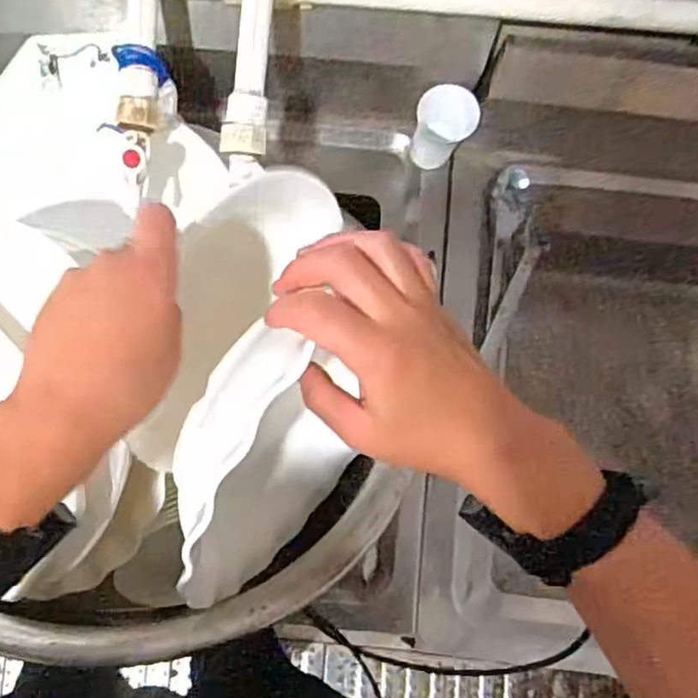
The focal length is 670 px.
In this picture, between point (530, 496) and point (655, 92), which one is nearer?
point (530, 496)

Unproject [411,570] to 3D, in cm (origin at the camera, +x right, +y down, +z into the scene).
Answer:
(6.4, 23.6, 70.7)

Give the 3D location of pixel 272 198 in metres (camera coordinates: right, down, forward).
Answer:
(-0.058, -0.105, 0.500)

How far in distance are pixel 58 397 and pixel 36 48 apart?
0.516 m

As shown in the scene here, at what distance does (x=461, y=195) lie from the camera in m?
0.820

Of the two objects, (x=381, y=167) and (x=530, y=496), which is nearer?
(x=530, y=496)

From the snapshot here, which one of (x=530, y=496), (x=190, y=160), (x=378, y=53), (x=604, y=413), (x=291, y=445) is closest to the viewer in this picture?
(x=530, y=496)

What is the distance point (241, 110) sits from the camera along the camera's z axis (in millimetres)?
596

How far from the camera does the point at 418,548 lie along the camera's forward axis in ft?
2.346

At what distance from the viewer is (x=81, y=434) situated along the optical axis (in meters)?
0.309

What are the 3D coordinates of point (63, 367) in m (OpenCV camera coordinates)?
(-0.140, 0.008, 0.311)

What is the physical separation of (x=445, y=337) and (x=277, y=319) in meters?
0.090

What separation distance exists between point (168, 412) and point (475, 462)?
0.215 m

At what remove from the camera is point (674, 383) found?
3.204 feet

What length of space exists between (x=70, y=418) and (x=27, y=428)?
21 millimetres

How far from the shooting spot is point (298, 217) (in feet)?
1.680

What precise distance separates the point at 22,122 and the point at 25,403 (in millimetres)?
489

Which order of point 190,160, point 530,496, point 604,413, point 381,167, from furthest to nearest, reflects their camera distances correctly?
point 604,413
point 381,167
point 190,160
point 530,496

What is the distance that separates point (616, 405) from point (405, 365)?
72.0 cm

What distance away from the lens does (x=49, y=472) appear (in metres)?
0.295

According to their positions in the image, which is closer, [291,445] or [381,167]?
[291,445]

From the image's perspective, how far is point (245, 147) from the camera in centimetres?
59.7

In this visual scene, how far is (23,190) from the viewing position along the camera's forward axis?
665 mm
